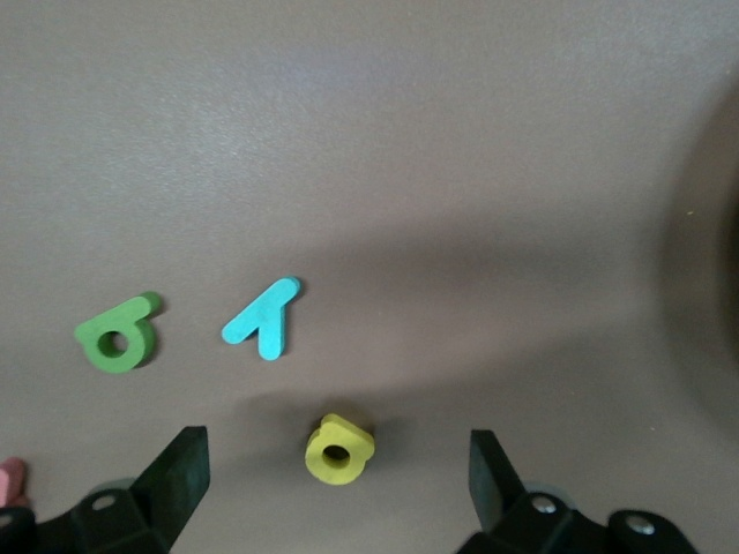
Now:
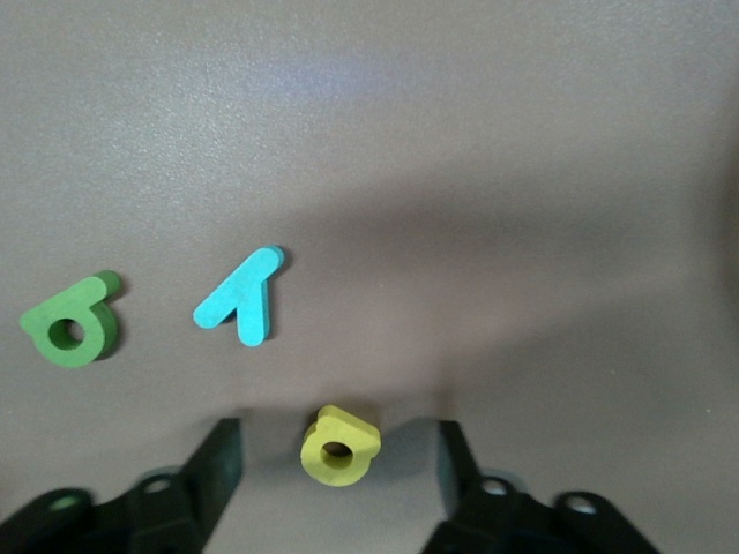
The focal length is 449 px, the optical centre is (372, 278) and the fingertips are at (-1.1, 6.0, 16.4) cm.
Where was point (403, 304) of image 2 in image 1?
[398, 328]
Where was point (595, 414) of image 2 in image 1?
[558, 428]
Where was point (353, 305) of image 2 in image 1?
[356, 328]
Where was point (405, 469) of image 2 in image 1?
[395, 471]
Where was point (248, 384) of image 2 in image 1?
[263, 393]
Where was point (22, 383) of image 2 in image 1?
[68, 385]
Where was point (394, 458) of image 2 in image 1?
[385, 461]
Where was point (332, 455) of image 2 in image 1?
[332, 456]
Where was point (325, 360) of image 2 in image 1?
[330, 374]
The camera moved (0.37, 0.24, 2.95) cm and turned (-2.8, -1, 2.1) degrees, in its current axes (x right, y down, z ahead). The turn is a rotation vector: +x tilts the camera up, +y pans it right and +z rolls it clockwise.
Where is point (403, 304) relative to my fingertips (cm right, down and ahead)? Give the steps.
Match in image 1: (398, 328)
Lens distortion: small
Without the rotation = (398, 328) rotated by (2.8, 1, -2.1) degrees = (407, 305)
Shift in x = 407 − 403 = 4 px, too small to triangulate
Depth by eye ≈ 15.0 cm
Right of the camera = (x − centre x) × depth ÷ focal length = (403 − 372) × 15.0 ÷ 449 = 1.0 cm
Down from the camera = (y − centre y) × depth ÷ focal length = (304 − 278) × 15.0 ÷ 449 = 0.9 cm
From the fingertips = (right, down, depth) − fingertips = (1.0, 0.9, 15.0) − (-1.1, 6.0, 16.4) = (2.1, -5.1, -1.4) cm
Between the fingers? no
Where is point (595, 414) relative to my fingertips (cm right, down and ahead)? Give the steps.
Match in image 1: (558, 428)
Lens distortion: small
Without the rotation = (558, 428) rotated by (2.8, 1, -2.1) degrees = (569, 398)
Shift in x = 569 − 595 = -26 px
Pixels from centre = 569 − 372 = 197 px
Depth = (focal length × move right − pixels from centre × move ahead) ÷ shift = (449 × 0.37 − 197 × 2.95) ÷ (-26) = (166.13 − 581.15) ÷ (-26) = -415.02 ÷ (-26) = 16.0 cm
Right of the camera = (x − centre x) × depth ÷ focal length = (595 − 372) × 16.0 ÷ 449 = 7.9 cm
Down from the camera = (y − centre y) × depth ÷ focal length = (414 − 278) × 16.0 ÷ 449 = 4.8 cm
From the fingertips = (right, down, depth) − fingertips = (7.9, 4.8, 16.0) − (-1.1, 6.0, 16.4) = (9.0, -1.2, -0.4) cm
Between the fingers? no
